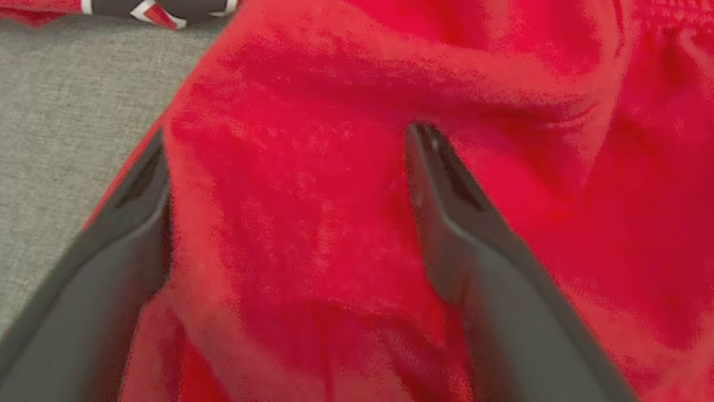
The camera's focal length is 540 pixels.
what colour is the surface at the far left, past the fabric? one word grey
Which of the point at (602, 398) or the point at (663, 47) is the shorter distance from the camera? point at (602, 398)
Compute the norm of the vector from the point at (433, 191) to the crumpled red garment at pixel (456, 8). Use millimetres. 33
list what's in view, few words red cloth, grey fabric surface, two dark gripper fingers, black-and-white patterned item at top edge
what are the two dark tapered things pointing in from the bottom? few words the gripper's fingers
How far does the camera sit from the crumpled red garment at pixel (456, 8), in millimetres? 95
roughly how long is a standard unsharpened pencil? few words about 19 cm
